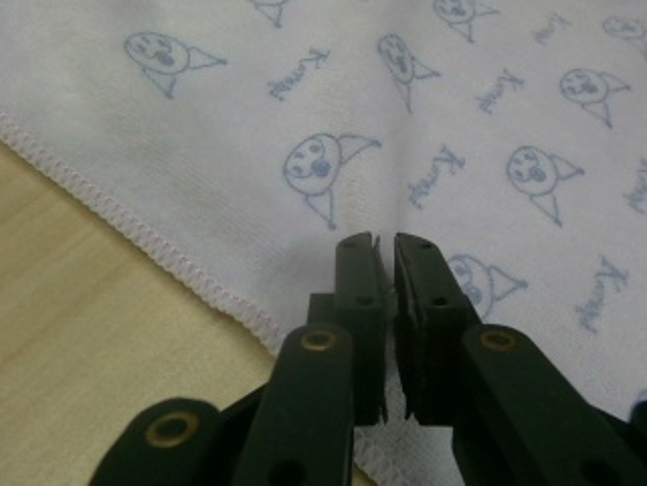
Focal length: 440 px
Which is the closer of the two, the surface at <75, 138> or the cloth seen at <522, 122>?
surface at <75, 138>
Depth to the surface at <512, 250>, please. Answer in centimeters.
14.4
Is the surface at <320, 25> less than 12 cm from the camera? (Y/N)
N.
